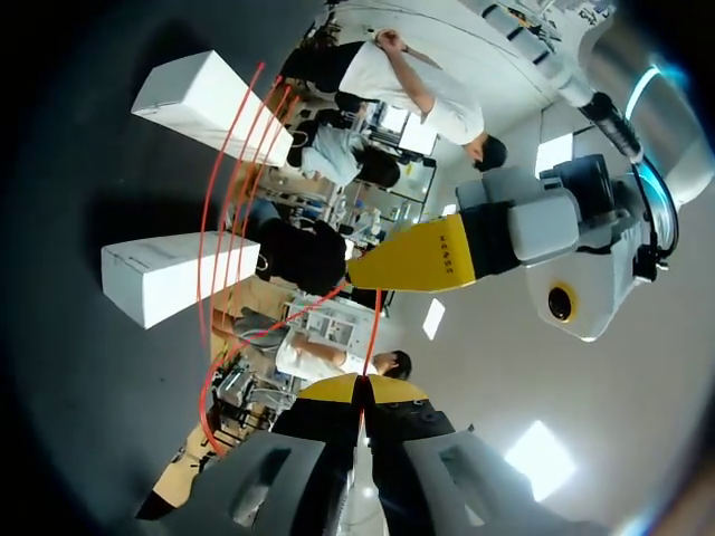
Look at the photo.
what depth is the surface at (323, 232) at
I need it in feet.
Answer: 5.1 ft
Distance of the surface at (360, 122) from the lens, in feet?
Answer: 5.1 ft
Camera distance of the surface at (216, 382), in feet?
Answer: 6.4 ft
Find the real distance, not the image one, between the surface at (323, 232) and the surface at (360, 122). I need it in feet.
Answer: 3.1 ft
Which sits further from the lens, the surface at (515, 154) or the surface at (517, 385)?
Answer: the surface at (515, 154)
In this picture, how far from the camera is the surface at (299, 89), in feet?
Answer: 5.0 ft
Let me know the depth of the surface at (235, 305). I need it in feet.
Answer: 7.3 ft
